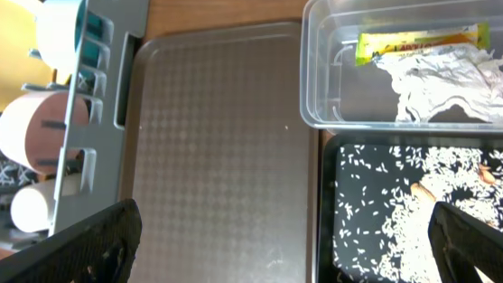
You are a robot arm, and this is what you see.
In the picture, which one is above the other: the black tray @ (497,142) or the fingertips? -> The black tray @ (497,142)
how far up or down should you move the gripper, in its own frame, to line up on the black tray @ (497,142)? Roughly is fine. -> 0.08 m down
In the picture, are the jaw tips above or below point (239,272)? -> Above
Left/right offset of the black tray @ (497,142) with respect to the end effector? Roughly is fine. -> 0.23 m to the right
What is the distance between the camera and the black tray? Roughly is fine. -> About 0.31 m
